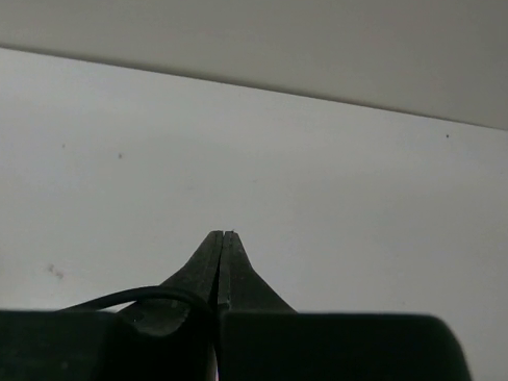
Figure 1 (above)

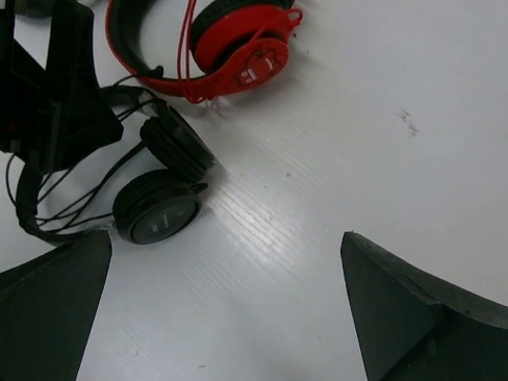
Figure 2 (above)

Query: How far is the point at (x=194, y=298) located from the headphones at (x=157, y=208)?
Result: roughly 8.9 centimetres
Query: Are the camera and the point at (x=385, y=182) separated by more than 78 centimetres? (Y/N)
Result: N
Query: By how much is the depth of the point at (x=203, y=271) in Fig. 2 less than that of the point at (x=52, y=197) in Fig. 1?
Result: 15.8 centimetres
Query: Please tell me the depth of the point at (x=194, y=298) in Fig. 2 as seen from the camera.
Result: roughly 35.1 centimetres
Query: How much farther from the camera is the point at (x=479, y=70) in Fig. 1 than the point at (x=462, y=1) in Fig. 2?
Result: 10.1 centimetres
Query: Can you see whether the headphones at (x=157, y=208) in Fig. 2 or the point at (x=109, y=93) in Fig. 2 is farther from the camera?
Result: the point at (x=109, y=93) in Fig. 2
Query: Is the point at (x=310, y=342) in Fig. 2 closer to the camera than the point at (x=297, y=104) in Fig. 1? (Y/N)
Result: Y
